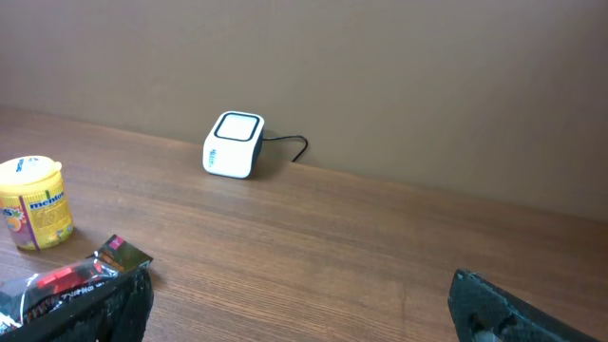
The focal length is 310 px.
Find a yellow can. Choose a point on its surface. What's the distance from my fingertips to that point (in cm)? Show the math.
Where the fingertips would meet: pixel (300, 283), depth ≈ 9.5 cm
Yellow can: pixel (36, 213), depth ≈ 32.3 cm
Forward = object depth - fingertip depth = 32.3 - 9.5 = 22.8 cm
Right of the fingertips ≈ -28.0 cm
Down from the fingertips ≈ 1.1 cm
Total distance = √(forward² + right² + down²) = √(22.8² + (-28.0)² + 1.1²) = 36.1 cm
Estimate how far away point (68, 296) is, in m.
0.271
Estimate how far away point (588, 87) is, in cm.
50.9
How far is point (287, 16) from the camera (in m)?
0.555
